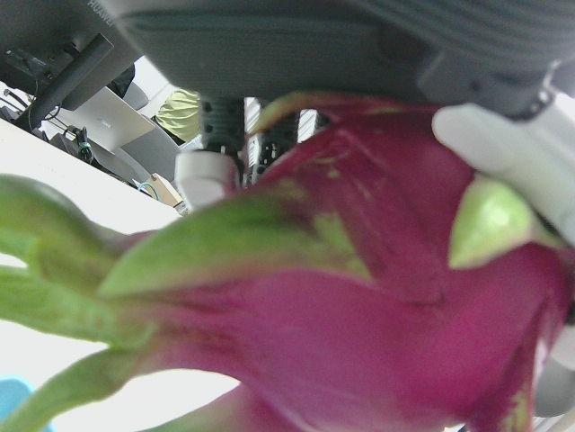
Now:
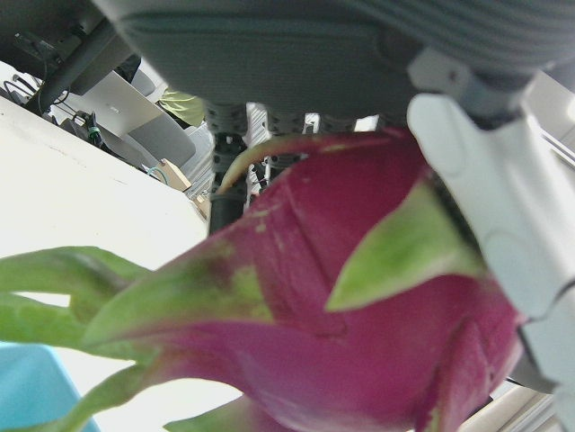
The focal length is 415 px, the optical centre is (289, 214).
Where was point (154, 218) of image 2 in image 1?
hidden
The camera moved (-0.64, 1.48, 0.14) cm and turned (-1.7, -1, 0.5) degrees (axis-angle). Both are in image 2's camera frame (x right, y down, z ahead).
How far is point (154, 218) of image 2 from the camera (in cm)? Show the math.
Same point in image 1: hidden, so can't triangulate
Estimated depth ≈ 99.4 cm
